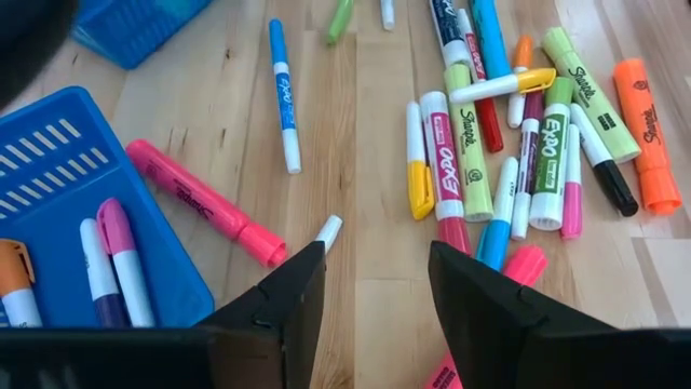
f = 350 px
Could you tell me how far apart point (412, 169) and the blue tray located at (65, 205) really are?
roughly 22.2 centimeters

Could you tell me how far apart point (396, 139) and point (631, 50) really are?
roughly 22.1 centimeters

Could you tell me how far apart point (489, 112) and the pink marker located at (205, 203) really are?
roughly 20.0 centimeters

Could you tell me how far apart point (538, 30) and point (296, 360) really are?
roughly 33.2 centimeters

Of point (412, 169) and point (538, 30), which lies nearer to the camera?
point (412, 169)

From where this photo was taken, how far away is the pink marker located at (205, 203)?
roughly 20.7 centimeters

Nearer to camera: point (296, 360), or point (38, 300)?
point (296, 360)

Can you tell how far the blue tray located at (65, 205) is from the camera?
roughly 21.8 centimeters

